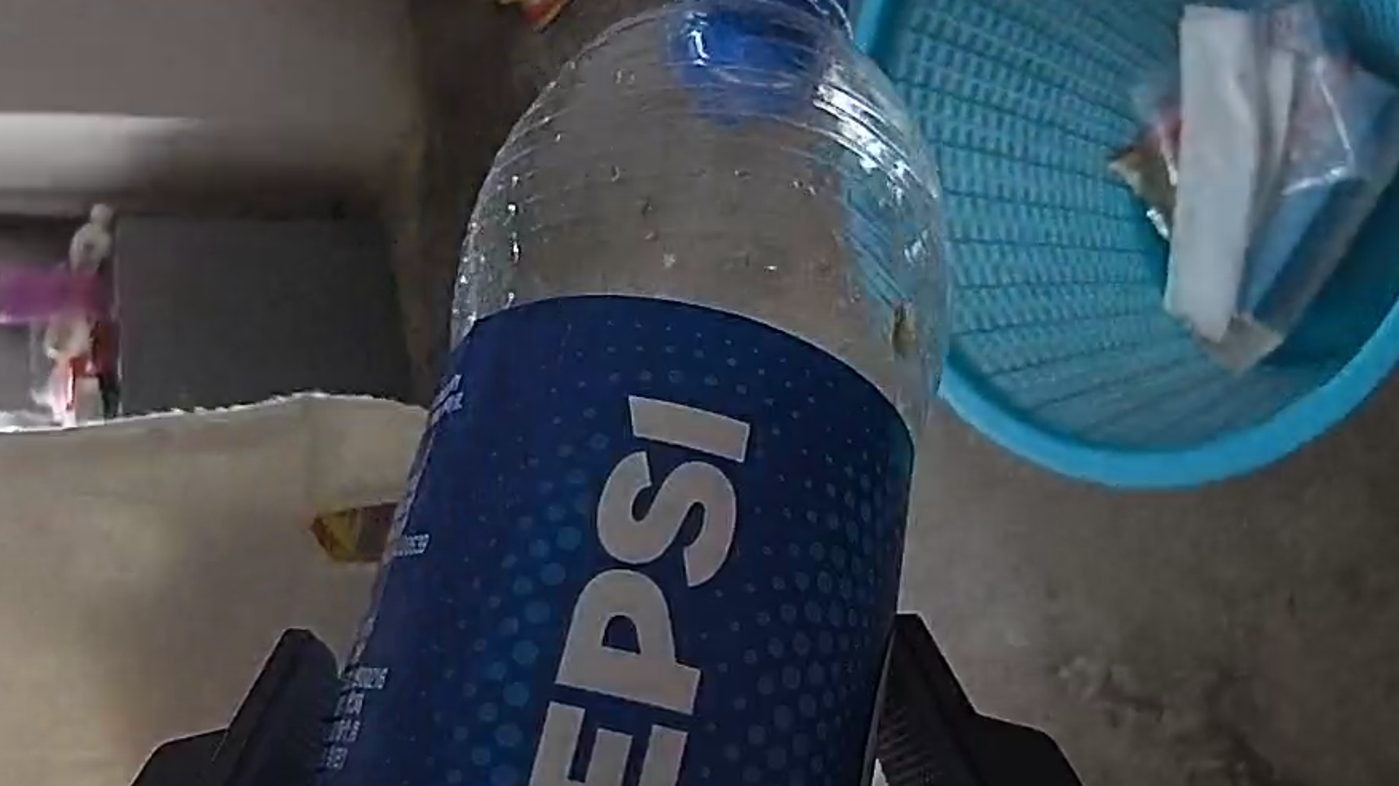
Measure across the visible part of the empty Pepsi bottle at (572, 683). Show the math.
True size ~ 5.3 cm
Edges: (356, 648), (869, 732)
Size in pixels = sqrt((869 - 356)**2 + (732 - 648)**2) = 520 px
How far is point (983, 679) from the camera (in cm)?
57.4
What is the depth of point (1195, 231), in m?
0.392
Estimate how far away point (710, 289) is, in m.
0.102
